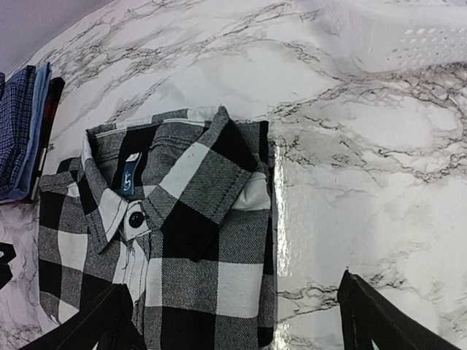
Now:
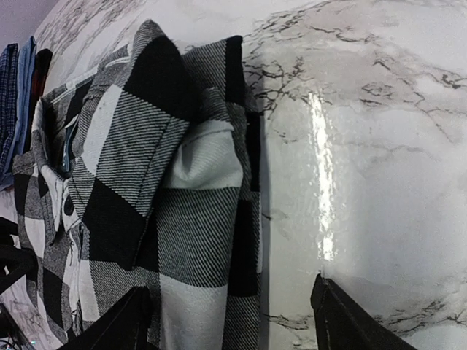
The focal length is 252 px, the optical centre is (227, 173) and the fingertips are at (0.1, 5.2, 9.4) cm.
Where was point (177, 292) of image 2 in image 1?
[233, 271]
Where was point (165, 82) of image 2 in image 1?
[237, 148]
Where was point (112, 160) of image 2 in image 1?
[197, 189]
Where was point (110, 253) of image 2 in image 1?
[183, 250]
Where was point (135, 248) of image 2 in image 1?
[205, 245]
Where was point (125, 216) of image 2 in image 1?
[200, 225]
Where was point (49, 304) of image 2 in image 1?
[90, 305]
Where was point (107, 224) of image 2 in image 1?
[184, 230]
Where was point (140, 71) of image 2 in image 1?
[222, 139]
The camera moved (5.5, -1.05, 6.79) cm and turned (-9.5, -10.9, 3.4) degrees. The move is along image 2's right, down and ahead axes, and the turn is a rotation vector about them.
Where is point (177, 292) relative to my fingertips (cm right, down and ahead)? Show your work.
In image 1: (233, 271)
Lens distortion: noticeable, but triangulation still works here
With the camera's turn undone = (233, 271) rotated by (9.5, 10.9, -3.4) degrees = (285, 225)
Shift in x = 285 - 177 = 108 px
Pixels from centre = 285 - 227 = 58 px
Depth = (focal length × move right - pixels from centre × move ahead) / shift = (252 × 5.5 - 58 × 6.79) / 108 = (1386 - 393.82) / 108 = 992.18 / 108 = 9.2 cm
Right of the camera ≈ -2.0 cm
Down from the camera ≈ 4.8 cm
From the fingertips = (right, down, depth) - fingertips = (-2.0, 4.8, 9.2) - (0.1, 5.2, 9.4) = (-2.1, -0.4, -0.2) cm
If I closed now, would that point be between the fingertips? maybe
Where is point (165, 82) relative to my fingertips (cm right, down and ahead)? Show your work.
In image 1: (237, 148)
Lens distortion: small
With the camera's turn undone = (237, 148) rotated by (9.5, 10.9, -3.4) degrees = (284, 101)
Shift in x = 284 - 165 = 119 px
Pixels from centre = 284 - 227 = 57 px
Depth = (focal length × move right - pixels from centre × move ahead) / shift = (252 × 5.5 - 57 × 6.79) / 119 = (1386 - 387.03) / 119 = 998.97 / 119 = 8.4 cm
Right of the camera ≈ -2.2 cm
Down from the camera ≈ -3.3 cm
From the fingertips = (right, down, depth) - fingertips = (-2.2, -3.3, 8.4) - (0.1, 5.2, 9.4) = (-2.3, -8.5, -1.0) cm
If I closed now, would that point be between the fingertips? no
